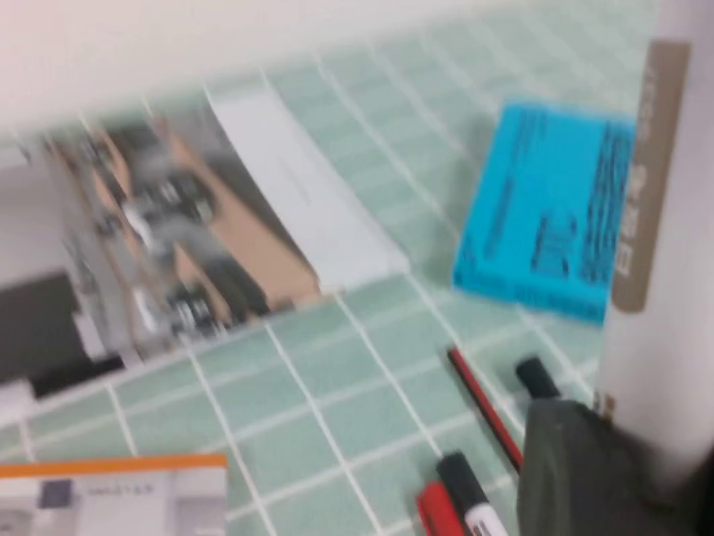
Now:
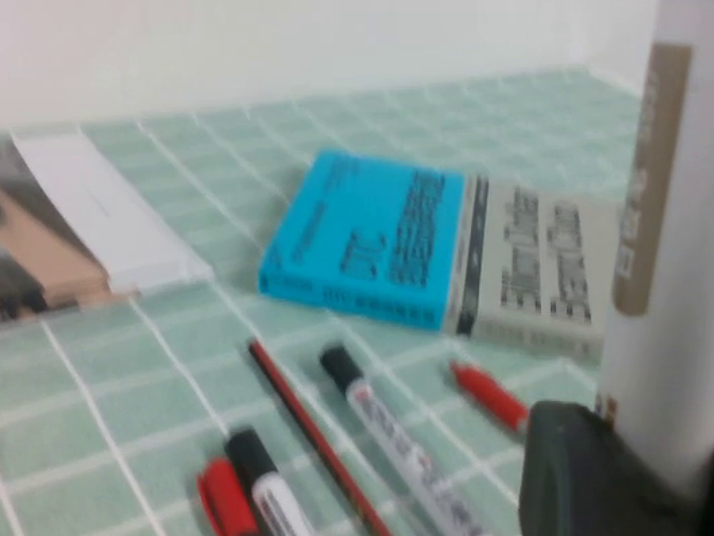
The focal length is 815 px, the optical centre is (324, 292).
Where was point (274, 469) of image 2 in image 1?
[484, 497]
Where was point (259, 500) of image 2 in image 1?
[473, 527]
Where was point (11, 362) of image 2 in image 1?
[246, 369]
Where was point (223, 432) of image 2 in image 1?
[433, 448]
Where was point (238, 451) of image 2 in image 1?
[450, 476]
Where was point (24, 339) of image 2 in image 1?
[254, 343]
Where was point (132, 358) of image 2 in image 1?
[346, 364]
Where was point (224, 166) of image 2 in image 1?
[407, 120]
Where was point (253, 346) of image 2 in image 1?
[451, 352]
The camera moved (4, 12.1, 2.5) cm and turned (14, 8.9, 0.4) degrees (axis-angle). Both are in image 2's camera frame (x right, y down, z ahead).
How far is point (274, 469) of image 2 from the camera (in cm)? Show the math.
In image 1: (484, 497)
Lens distortion: small
Corrected for the turn = (484, 497) rotated by (-14, -8.9, -0.4) degrees = (366, 720)
Shift in y = 720 - 469 = 251 px
Pixels from centre = 720 - 292 = 428 px
Depth = (focal length · move down - pixels from centre · move ahead) / shift = (815 · 12.1 - 428 · 2.5) / 251 = (9861.5 - 1070) / 251 = 8791.5 / 251 = 35.0 cm
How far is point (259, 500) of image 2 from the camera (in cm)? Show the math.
In image 1: (473, 527)
Lens distortion: small
Corrected for the turn = (473, 527) rotated by (-14, -8.9, -0.4) degrees = (356, 757)
Shift in y = 757 - 500 = 257 px
Pixels from centre = 757 - 292 = 465 px
Depth = (focal length · move down - pixels from centre · move ahead) / shift = (815 · 12.1 - 465 · 2.5) / 257 = (9861.5 - 1162.5) / 257 = 8699 / 257 = 33.8 cm
